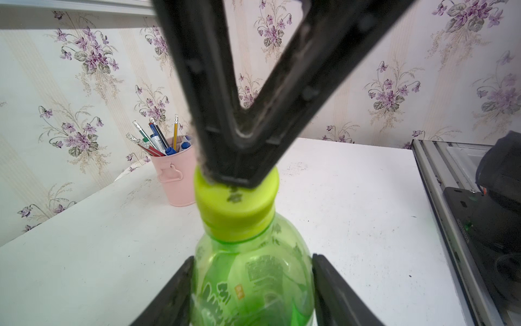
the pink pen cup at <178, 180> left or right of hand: left
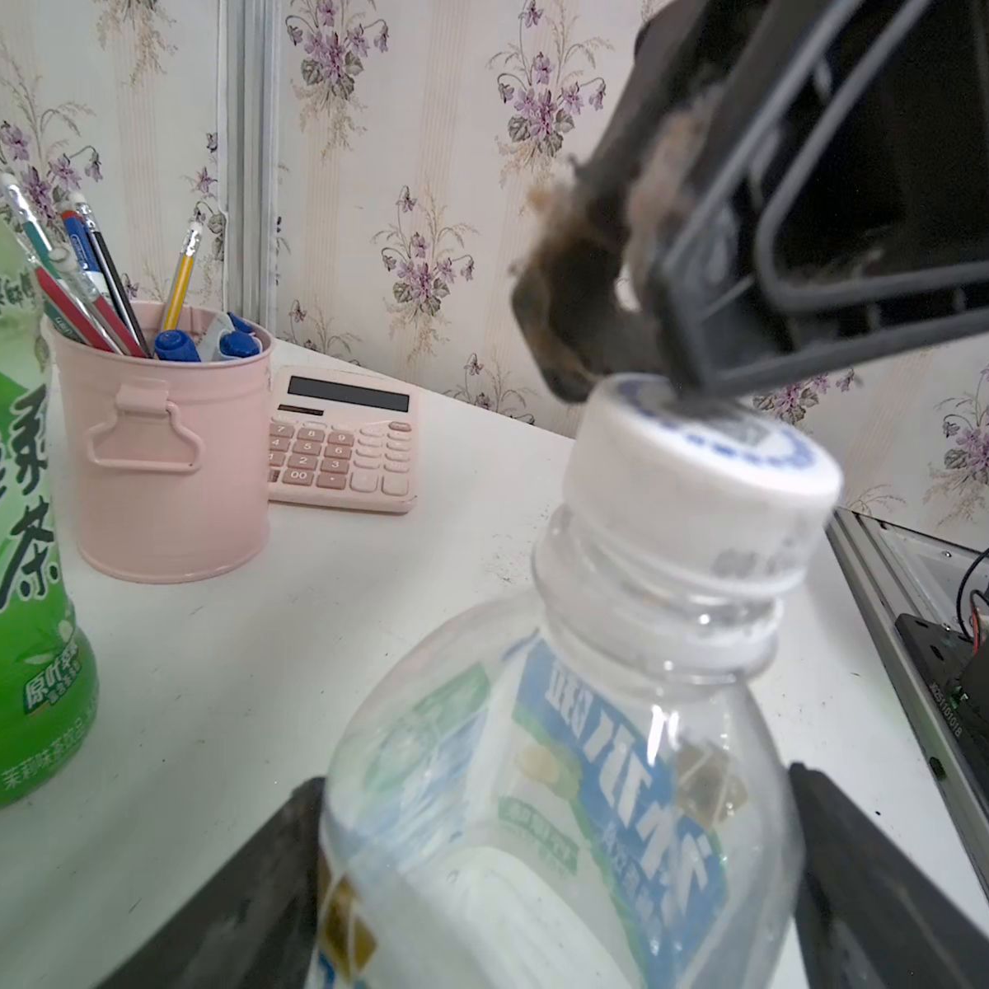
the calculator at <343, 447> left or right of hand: left
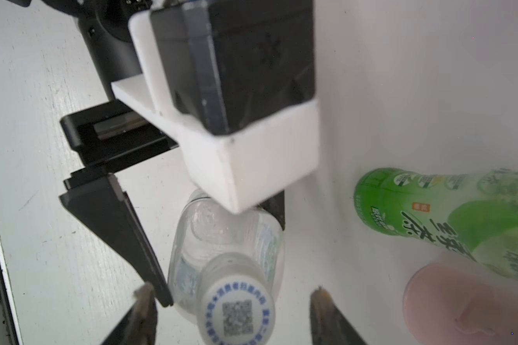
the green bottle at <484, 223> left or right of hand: right
